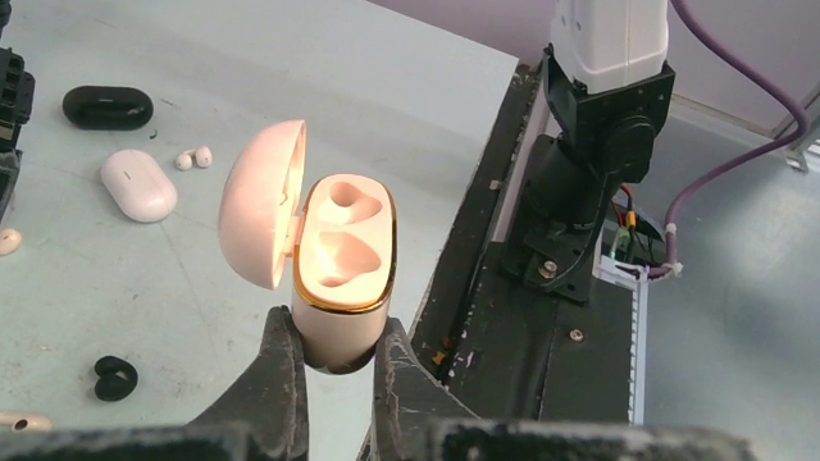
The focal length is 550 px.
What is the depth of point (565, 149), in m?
0.413
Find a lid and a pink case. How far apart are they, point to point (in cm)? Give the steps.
Lid: at (260, 195), depth ≈ 11.2 cm
Pink case: at (336, 238), depth ≈ 12.7 cm
Gap across the image ≈ 1.7 cm
Depth gap = 12.7 - 11.2 = 1.5 cm
Straight-line distance = √(gap across the image² + depth gap²) = √(1.7² + 1.5²) = 2.3 cm
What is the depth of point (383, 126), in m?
0.519
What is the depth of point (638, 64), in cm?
33.2
